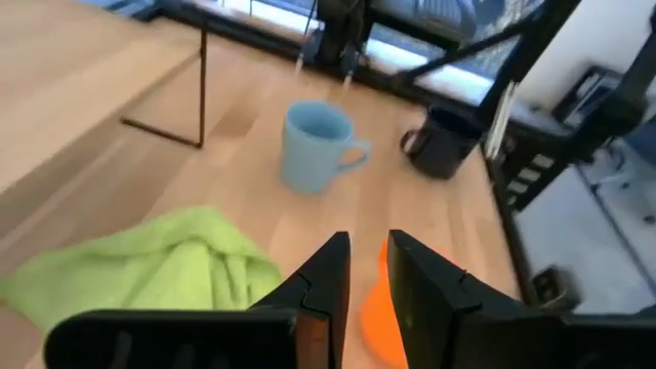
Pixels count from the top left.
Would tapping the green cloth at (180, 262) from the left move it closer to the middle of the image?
yes
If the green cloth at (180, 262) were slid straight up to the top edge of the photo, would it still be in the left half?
yes
